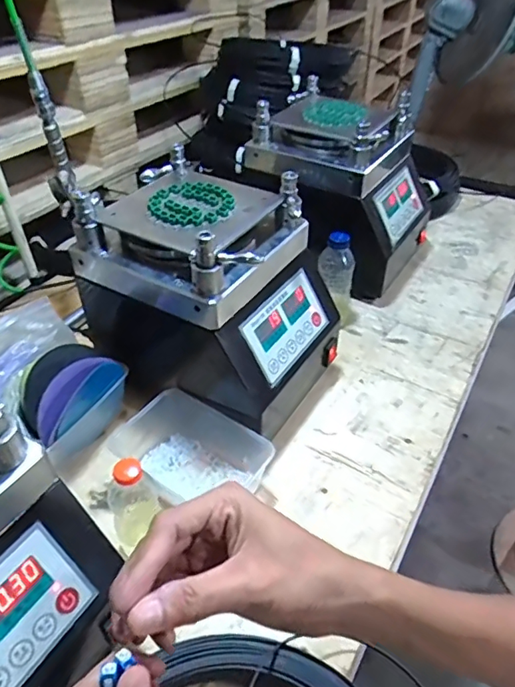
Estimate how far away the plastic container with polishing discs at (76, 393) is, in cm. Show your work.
Endpoints: (30, 432), (113, 359)
True span ~ 14.0 cm
Span in pixels = sqrt((113 - 30)**2 + (432 - 359)**2) = 111 px
Focal length ~ 520 px
Depth = focal length * true span / span in pixels = 520 * 14.0 / 111 = 65.6 cm
